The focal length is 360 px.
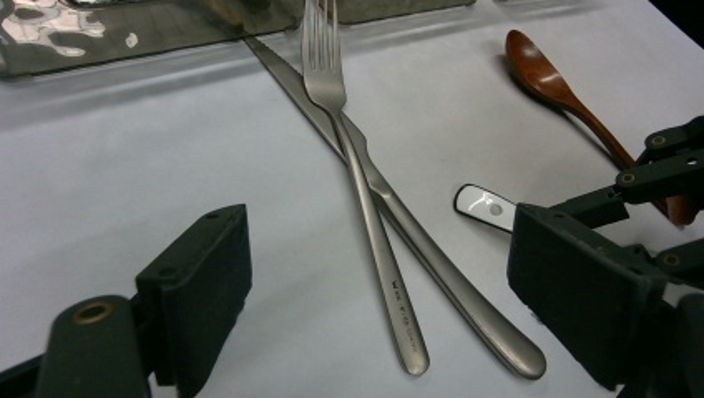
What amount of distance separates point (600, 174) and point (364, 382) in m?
0.22

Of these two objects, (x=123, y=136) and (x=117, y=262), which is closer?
(x=117, y=262)

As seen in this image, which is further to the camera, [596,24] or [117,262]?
[596,24]

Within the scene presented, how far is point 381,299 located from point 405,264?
0.02 m

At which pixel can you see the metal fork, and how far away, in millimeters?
(362, 191), 174 millimeters

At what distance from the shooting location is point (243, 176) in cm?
16.2

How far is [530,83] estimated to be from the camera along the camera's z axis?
0.836 ft

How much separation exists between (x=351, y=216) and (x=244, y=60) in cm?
10.4

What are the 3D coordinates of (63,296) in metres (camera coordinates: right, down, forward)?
(-0.097, 0.033, 0.120)

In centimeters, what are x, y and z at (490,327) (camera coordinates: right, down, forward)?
(6.3, 5.9, 16.3)

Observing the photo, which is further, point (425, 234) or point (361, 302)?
point (425, 234)

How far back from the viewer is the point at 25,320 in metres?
0.11

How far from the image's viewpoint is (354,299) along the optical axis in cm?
15.2

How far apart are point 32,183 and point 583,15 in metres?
0.46

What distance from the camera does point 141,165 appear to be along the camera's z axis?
0.15m

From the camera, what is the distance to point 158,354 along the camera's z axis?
6.5cm

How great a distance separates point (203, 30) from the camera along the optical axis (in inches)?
7.00

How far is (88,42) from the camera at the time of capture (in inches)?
5.91
